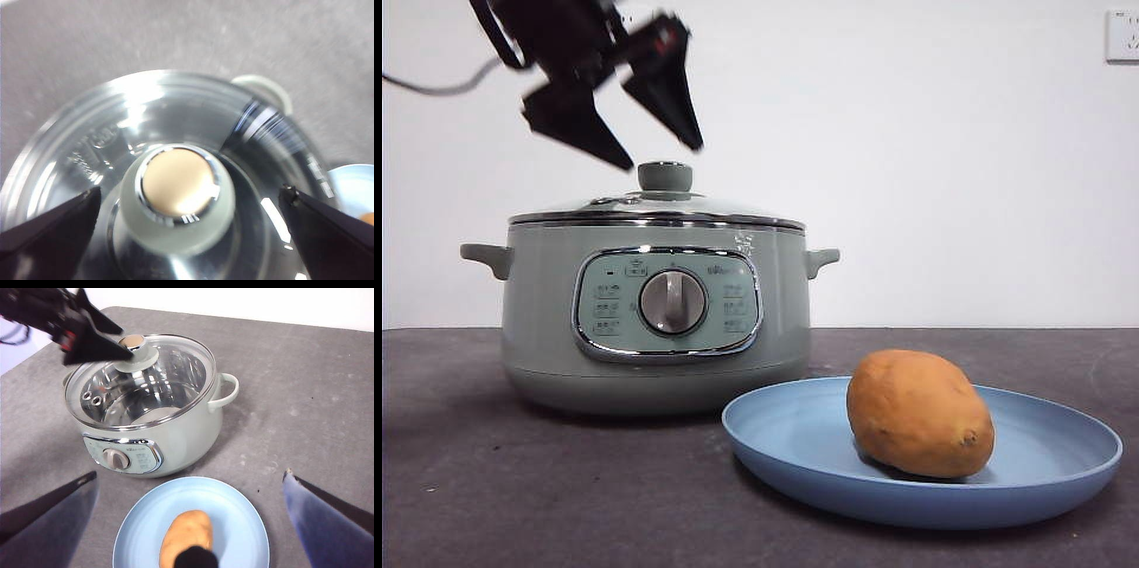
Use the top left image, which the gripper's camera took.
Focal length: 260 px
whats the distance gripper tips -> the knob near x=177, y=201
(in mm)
15 mm.
